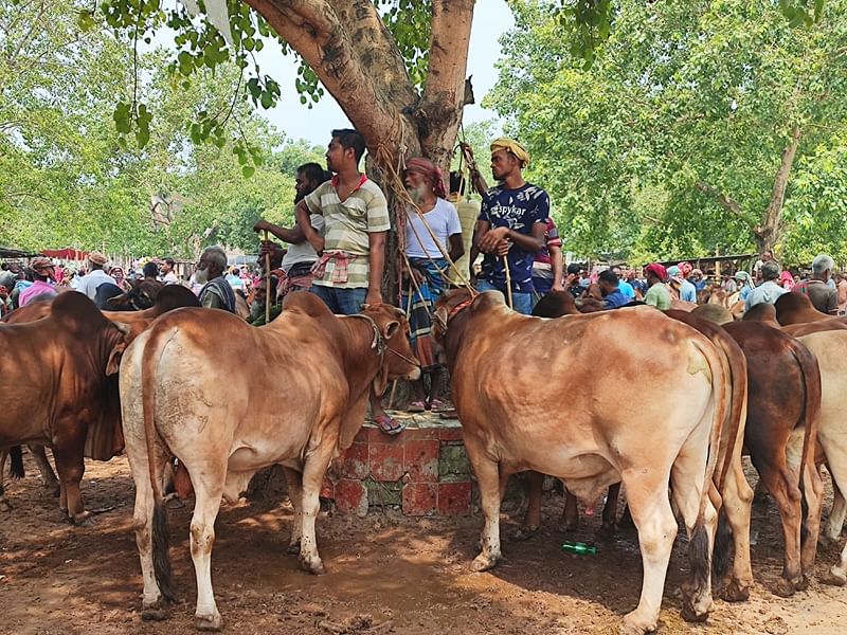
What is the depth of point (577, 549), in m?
5.51
